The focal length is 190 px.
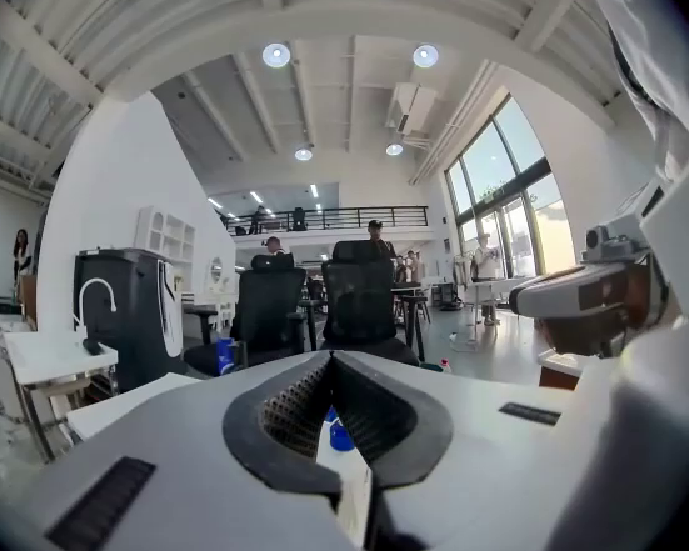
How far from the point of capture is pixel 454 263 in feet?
17.591

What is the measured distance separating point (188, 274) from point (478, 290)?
473.6 cm

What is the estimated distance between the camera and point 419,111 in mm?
3756

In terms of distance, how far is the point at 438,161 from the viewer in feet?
17.365

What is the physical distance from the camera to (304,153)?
4.913 meters

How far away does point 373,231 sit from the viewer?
229.3cm

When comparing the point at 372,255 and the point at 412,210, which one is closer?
the point at 372,255

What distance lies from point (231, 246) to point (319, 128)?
193.54 inches

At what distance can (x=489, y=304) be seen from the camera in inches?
103.70

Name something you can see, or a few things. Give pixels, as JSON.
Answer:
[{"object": "blue cap", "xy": [338, 436]}]

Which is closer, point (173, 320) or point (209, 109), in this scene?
point (173, 320)

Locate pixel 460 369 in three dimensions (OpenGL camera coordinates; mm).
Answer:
(1150, -932, -1635)

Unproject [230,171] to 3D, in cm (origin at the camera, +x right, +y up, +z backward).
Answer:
(-441.9, 404.7, -591.9)

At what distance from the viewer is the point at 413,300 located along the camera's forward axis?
1001 mm

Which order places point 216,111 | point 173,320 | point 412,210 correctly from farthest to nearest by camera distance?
1. point 412,210
2. point 216,111
3. point 173,320

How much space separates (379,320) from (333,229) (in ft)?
17.458

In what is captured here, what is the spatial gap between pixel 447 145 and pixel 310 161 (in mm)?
4709

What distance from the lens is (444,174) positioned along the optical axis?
18.477 feet
